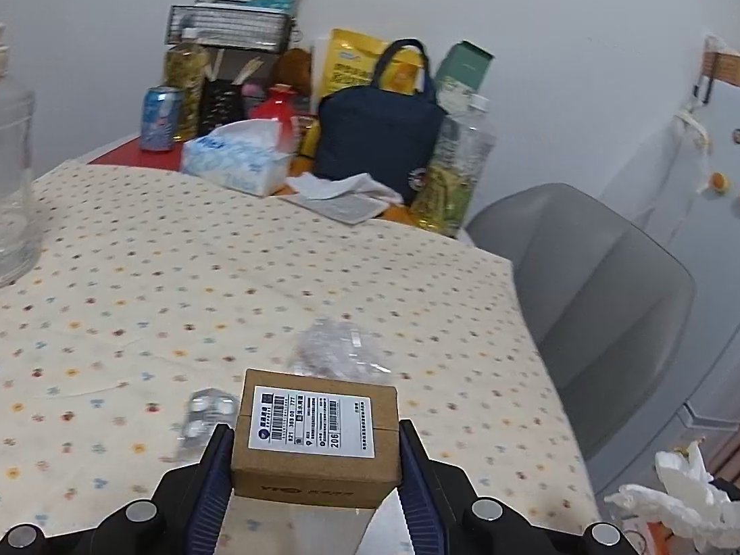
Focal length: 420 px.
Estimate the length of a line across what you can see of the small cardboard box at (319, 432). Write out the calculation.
Physical size ≈ 3.7 cm
Endpoints: (311, 504), (326, 379)
Size in the image = √((326 − 311)² + (504 − 379)²) = 126 px
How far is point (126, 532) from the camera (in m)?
0.07
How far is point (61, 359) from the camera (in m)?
0.26
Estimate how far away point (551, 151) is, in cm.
90.8
